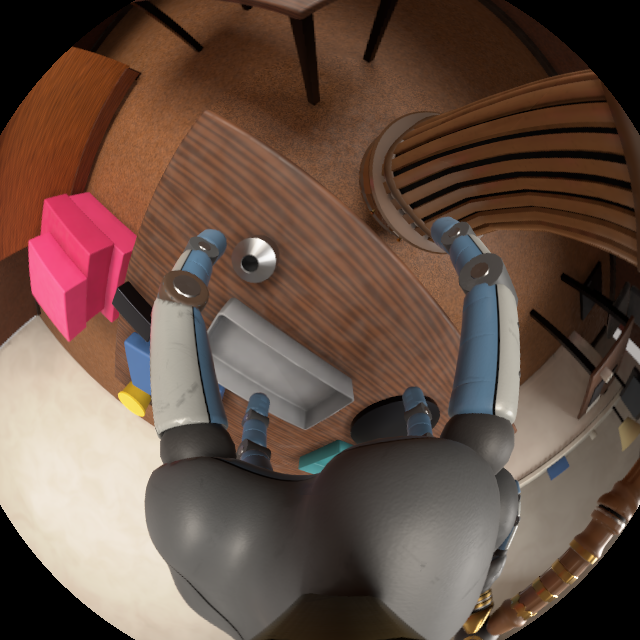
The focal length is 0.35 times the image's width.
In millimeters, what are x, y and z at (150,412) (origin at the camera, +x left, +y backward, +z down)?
(2081, -2012, 1136)

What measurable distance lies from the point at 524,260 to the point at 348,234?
151.1 cm

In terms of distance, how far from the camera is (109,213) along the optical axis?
87.2cm

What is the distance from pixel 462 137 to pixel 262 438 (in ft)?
2.226

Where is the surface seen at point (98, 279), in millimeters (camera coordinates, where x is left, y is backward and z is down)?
(1271, -809, -232)

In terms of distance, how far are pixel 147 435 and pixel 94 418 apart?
2.615 feet

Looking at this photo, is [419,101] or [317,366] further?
[419,101]

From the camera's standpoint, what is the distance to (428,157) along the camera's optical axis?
473 mm

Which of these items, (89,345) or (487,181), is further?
(89,345)

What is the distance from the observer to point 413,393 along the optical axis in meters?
0.193

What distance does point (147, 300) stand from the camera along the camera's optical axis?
1.244 ft

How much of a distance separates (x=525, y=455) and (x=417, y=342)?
7.296 ft

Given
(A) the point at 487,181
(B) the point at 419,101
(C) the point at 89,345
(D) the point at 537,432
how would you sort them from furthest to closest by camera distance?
(C) the point at 89,345, (D) the point at 537,432, (B) the point at 419,101, (A) the point at 487,181

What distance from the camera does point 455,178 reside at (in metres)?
0.457

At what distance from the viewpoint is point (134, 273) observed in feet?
1.138

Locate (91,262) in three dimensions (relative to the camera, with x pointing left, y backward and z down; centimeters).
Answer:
(116.8, -67.8, -29.4)

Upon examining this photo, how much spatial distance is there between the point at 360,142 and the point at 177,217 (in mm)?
915

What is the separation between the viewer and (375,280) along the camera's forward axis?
13.87 inches

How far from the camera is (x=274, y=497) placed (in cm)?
3.8

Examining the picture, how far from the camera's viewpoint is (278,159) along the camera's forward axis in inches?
10.17

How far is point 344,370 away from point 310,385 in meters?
0.084

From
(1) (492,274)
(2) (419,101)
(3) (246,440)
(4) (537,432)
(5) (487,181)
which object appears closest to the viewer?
(1) (492,274)

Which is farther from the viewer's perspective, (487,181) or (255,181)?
(487,181)
